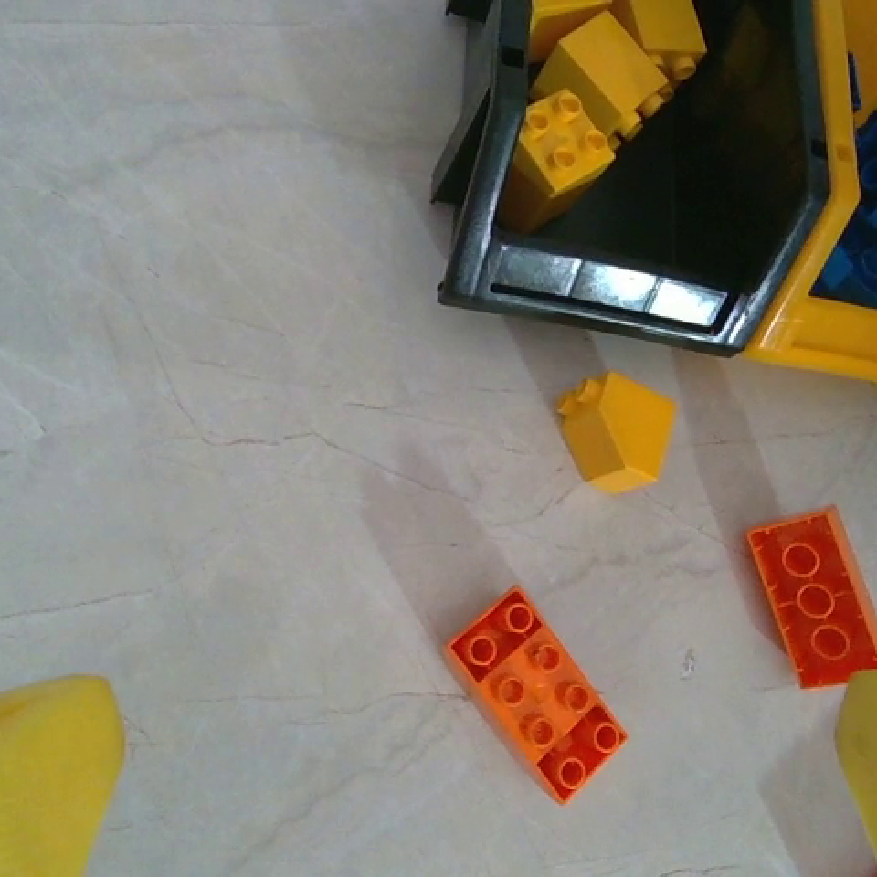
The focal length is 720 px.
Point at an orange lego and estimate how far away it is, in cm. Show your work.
Pixel: (508, 658)
Endpoints: (478, 618), (592, 773)
Span in pixels = √((592 − 478)² + (773 − 618)²) = 192 px
Actual span ≈ 6.1 cm
Distance from the camera = focal length × actual span ÷ span in pixels = 720 × 6.1 ÷ 192 = 22.9 cm
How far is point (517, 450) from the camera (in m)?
0.268
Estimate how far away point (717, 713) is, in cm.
27.0
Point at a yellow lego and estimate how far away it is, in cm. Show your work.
Pixel: (618, 424)
Endpoints: (594, 483), (628, 379)
Span in pixels = √((628 − 594)² + (483 − 379)²) = 109 px
Actual span ≈ 4.0 cm
Distance from the camera = focal length × actual span ÷ span in pixels = 720 × 4.0 ÷ 109 = 26.4 cm
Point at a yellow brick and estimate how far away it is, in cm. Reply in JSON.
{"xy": [598, 63], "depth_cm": 27.7}
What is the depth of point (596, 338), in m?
0.290
